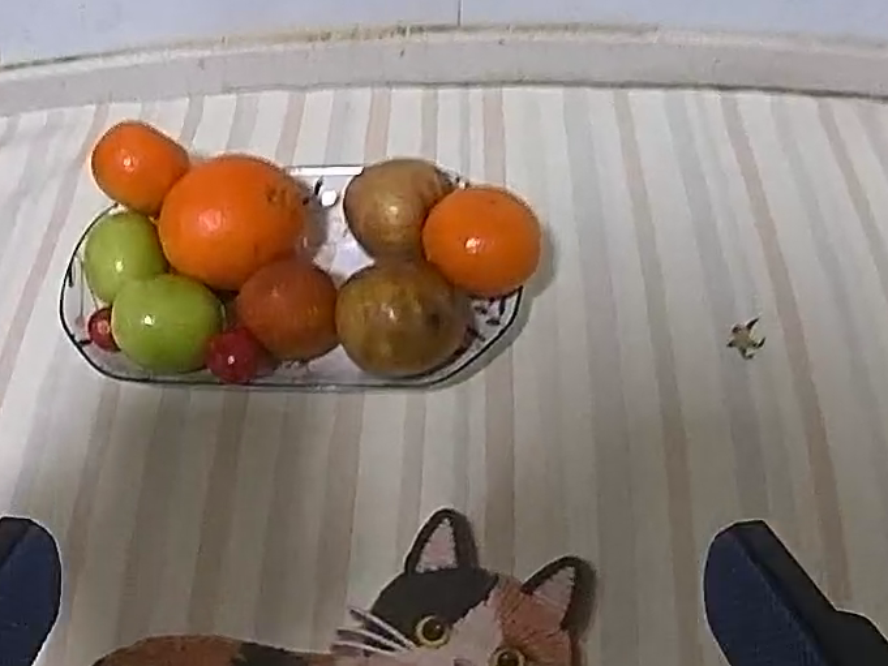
1. How broad is the green apple at <163, 322> in centimeters?
5.7 centimetres
2. In this picture, how far from the camera is the green apple at <163, 322> in centimeters?
41.6 centimetres
3. Please report the distance between the lens and the plate. (in centimeters)
43.8 centimetres
